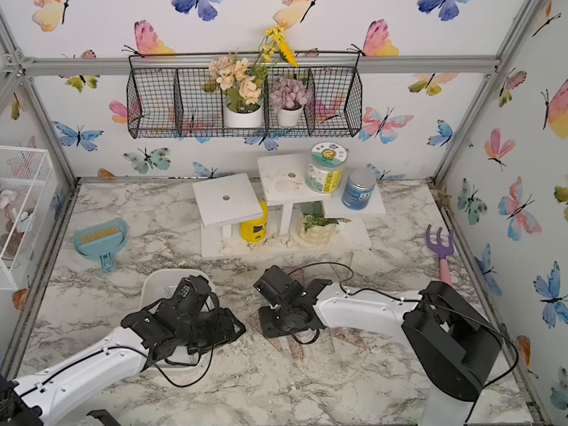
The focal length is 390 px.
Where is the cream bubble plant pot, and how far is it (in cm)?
(317, 230), 100.4 cm
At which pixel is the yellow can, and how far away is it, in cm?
(253, 231), 101.9 cm
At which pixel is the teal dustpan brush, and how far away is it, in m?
(101, 240), 1.068 m
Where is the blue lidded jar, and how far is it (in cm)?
(360, 183), 89.4 cm
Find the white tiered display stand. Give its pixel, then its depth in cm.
(279, 215), 103.0 cm
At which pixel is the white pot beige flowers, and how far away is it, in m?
(239, 113), 0.920 m
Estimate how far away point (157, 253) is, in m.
1.066
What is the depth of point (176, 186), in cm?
123.2
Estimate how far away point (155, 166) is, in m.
1.244
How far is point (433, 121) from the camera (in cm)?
111.4
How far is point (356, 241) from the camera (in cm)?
107.1
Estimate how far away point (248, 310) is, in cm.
95.6
